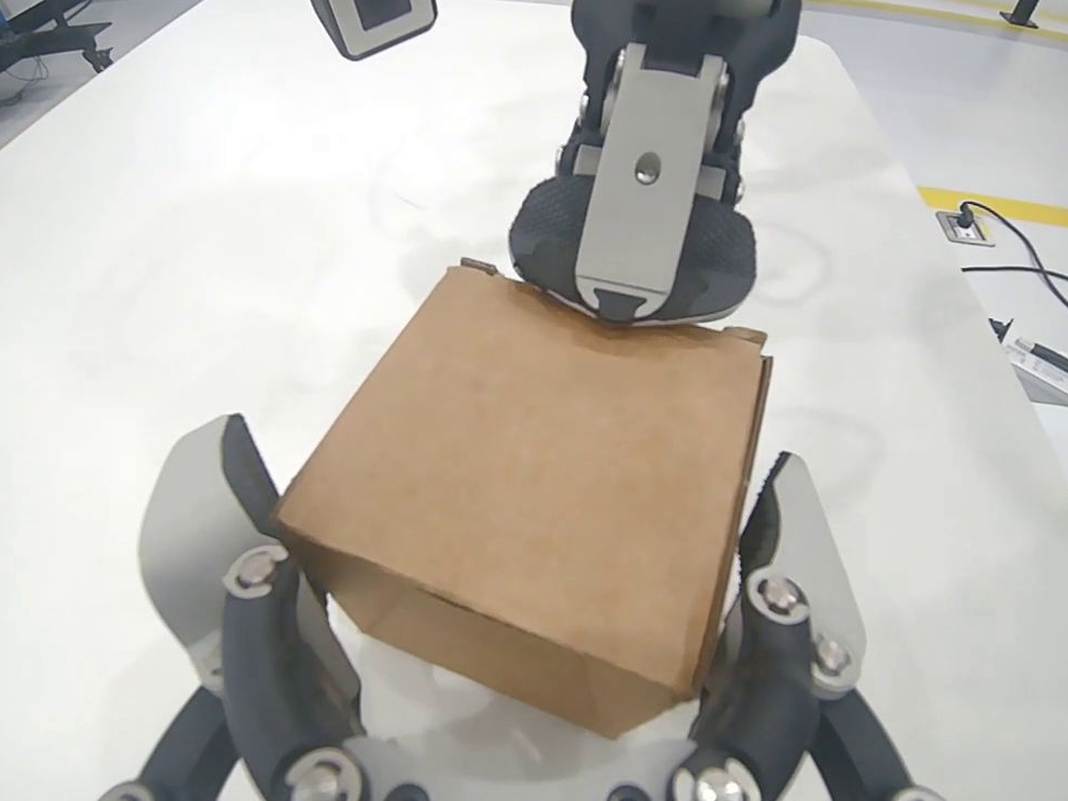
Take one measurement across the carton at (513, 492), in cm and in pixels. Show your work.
Actual span ≈ 8.7 cm
Endpoints: (318, 445), (733, 547)
Span in the image = √((733 - 318)² + (547 - 445)²) = 427 px
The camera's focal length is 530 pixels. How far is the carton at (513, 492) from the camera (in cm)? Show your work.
Distance from the camera = focal length × actual span / span in the image = 530 × 8.7 / 427 = 10.8 cm
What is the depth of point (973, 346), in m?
0.241
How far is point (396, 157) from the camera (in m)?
0.315
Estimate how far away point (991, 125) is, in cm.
157.6
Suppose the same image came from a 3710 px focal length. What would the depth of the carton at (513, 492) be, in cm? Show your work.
Distance from the camera = focal length × actual span / span in the image = 3710 × 8.7 / 427 = 75.6 cm
